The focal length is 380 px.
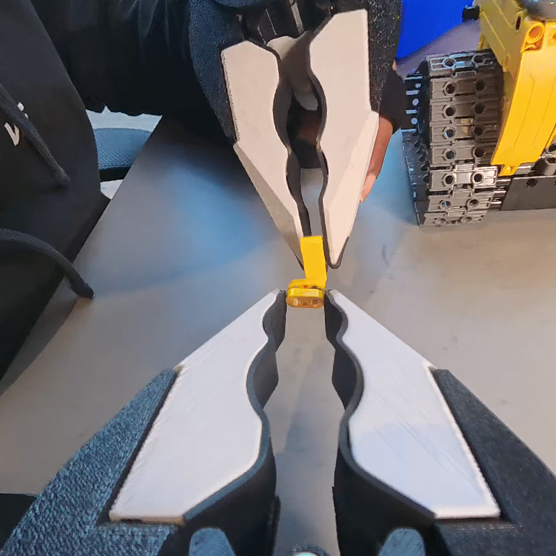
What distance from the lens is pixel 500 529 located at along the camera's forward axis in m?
0.053

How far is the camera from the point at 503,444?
0.067 m

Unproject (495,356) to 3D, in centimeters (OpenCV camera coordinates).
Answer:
(11.5, 4.2, 18.5)

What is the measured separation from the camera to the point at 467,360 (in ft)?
0.609

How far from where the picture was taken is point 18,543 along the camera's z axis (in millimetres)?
57

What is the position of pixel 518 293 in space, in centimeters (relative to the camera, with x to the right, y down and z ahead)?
(14.0, 1.0, 20.8)

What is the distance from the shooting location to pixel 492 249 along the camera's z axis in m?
0.232

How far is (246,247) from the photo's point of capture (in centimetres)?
26.6

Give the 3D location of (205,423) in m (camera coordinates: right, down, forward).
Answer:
(-0.015, 0.031, 0.077)

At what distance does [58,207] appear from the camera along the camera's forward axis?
0.898 ft

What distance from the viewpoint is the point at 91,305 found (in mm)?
252

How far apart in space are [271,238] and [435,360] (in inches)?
5.38

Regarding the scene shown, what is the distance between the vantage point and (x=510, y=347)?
0.611ft

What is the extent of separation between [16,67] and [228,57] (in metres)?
0.157
